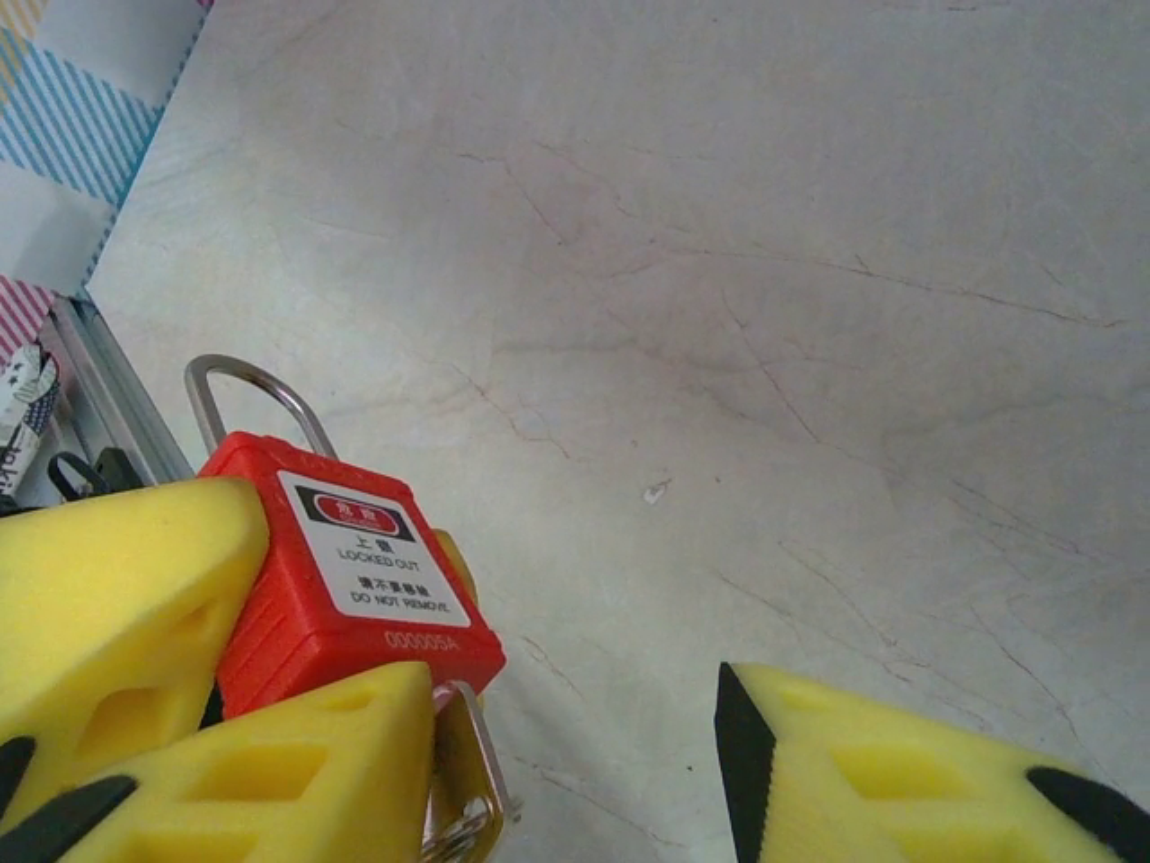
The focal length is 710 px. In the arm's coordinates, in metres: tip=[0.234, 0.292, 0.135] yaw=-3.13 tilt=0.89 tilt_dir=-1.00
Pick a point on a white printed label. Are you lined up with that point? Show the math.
White printed label: pixel (381, 574)
Spot straight below the gripper: (822, 657)
Gap right in the picture ~ -0.031 m
Gap up in the picture ~ 0.017 m
Picture right, in the arm's axes = (cos(yaw), sin(yaw)) = (cos(-3.13), sin(-3.13)) = (-1.000, -0.012)
Picture up, in the arm's axes = (-sin(yaw), cos(yaw)) = (0.012, -1.000)
Move = gap right * picture right + gap up * picture up = -0.031 * (-1.000, -0.012) + 0.017 * (0.012, -1.000) = (0.031, -0.017) m
New position = tip + move = (0.234, 0.292) + (0.031, -0.017) = (0.265, 0.275) m
Distance to move = sqrt(0.031**2 + (-0.017)**2) = 0.035 m
Lined up (within 0.02 m)? 0.035 >= 0.02, so no
